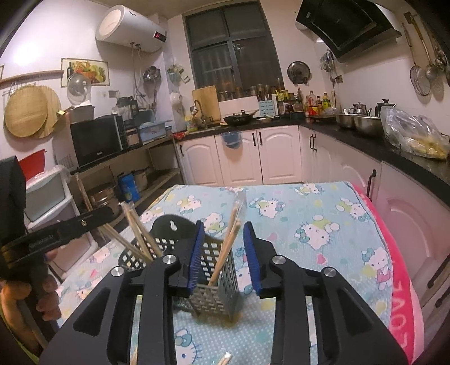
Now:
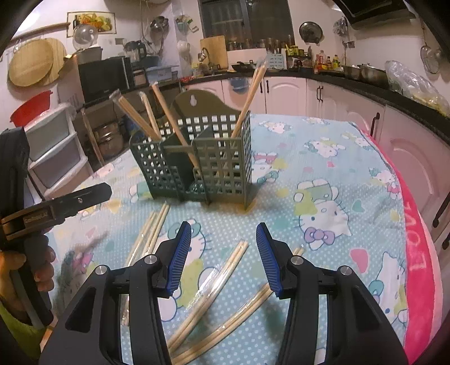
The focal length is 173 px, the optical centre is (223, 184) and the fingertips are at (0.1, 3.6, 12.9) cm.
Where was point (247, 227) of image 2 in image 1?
[232, 340]
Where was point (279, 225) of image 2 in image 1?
[260, 339]
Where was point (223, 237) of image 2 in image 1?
[211, 348]
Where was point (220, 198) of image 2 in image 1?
[207, 312]
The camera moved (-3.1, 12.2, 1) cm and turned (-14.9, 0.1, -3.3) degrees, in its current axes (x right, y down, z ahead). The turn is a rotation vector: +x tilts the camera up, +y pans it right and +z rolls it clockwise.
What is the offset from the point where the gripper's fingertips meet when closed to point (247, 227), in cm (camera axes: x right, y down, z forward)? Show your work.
In image 1: (232, 340)
Lens distortion: too large to triangulate
Depth ≈ 21.8 cm
Right of the camera ≈ 3.1 cm
Down from the camera ≈ 5.6 cm
From the fingertips = (right, down, depth) − fingertips = (3.1, 5.6, 21.8) − (0.1, 3.6, 12.9) = (3.0, 2.0, 8.9) cm
Between the fingers? no
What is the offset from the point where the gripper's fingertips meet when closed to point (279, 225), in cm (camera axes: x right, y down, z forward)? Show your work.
In image 1: (260, 339)
Lens distortion: too large to triangulate
Depth ≈ 21.2 cm
Right of the camera ≈ 7.3 cm
Down from the camera ≈ 5.4 cm
From the fingertips = (right, down, depth) − fingertips = (7.3, 5.4, 21.2) − (0.1, 3.6, 12.9) = (7.2, 1.8, 8.3) cm
Between the fingers? no
